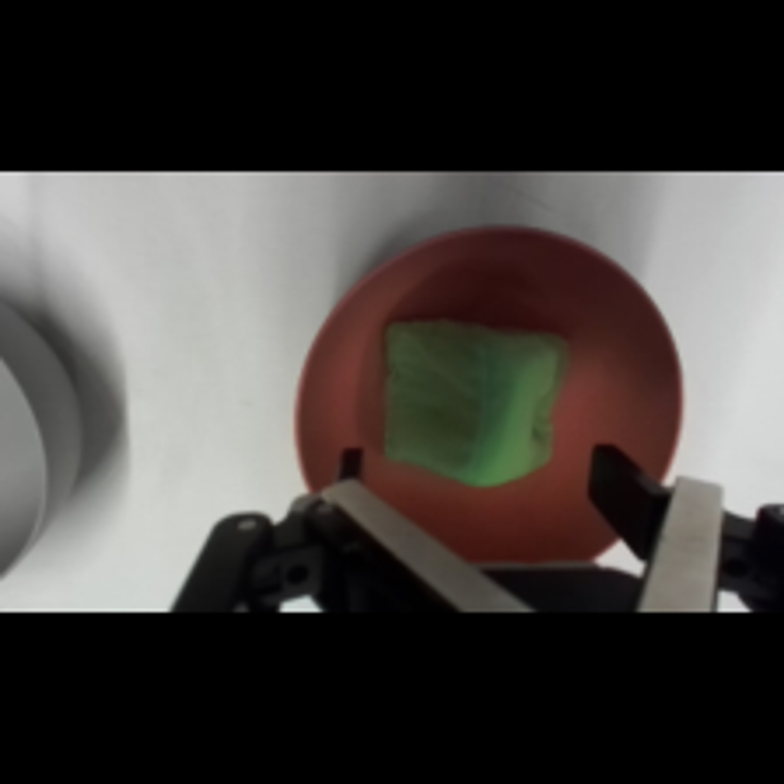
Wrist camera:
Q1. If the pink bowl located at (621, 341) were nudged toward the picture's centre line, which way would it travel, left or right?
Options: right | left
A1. left

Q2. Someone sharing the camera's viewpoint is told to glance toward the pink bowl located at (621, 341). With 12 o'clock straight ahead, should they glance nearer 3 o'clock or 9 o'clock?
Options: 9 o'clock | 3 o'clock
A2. 3 o'clock

